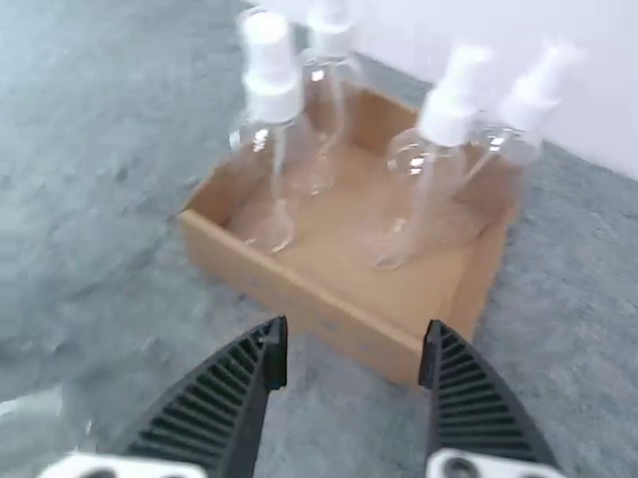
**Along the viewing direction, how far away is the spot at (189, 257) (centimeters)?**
26.3cm

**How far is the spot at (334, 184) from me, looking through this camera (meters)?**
0.315m

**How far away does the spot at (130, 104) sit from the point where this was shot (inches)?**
12.9in

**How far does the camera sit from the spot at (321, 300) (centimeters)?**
22.1cm

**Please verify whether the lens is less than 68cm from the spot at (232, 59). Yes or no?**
yes

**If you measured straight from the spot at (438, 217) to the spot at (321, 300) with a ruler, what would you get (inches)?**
5.1in

